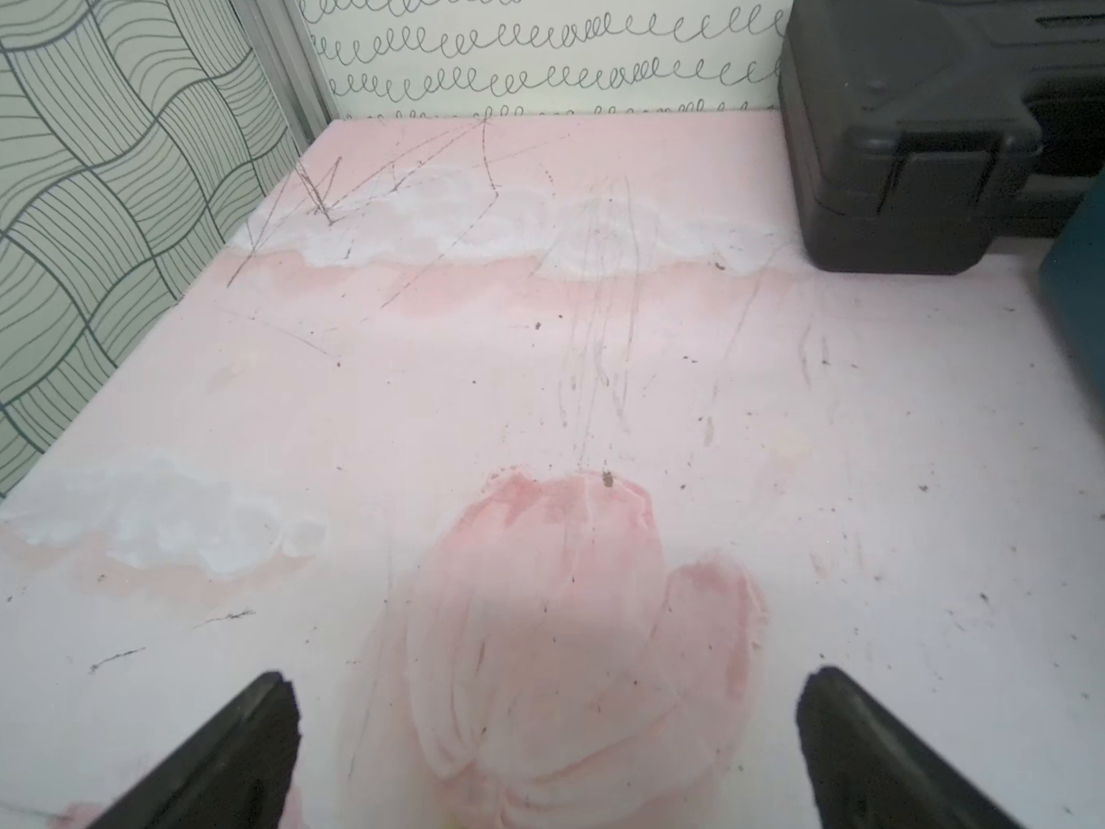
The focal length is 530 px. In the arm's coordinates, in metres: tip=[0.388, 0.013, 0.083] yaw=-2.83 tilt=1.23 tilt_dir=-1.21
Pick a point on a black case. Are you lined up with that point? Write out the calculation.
Black case: at (964, 86)
Where the gripper would land if it went straight down: (582, 778)
Offset right in the picture ≈ 0.167 m
Offset up in the picture ≈ 0.200 m
Picture right, in the arm's axes = (cos(yaw), sin(yaw)) = (cos(-2.83), sin(-2.83)) = (-0.952, -0.307)
Picture up, in the arm's axes = (-sin(yaw), cos(yaw)) = (0.307, -0.952)
Move = offset right × picture right + offset up × picture up = 0.167 × (-0.952, -0.307) + 0.200 × (0.307, -0.952) = (-0.098, -0.242) m
Target = tip + move = (0.388, 0.013) + (-0.098, -0.242) = (0.290, -0.229) m
Distance to move = √((-0.098)² + (-0.242)²) = 0.261 m
Lined up (within 0.02 m)? 0.261 ≥ 0.02, so no
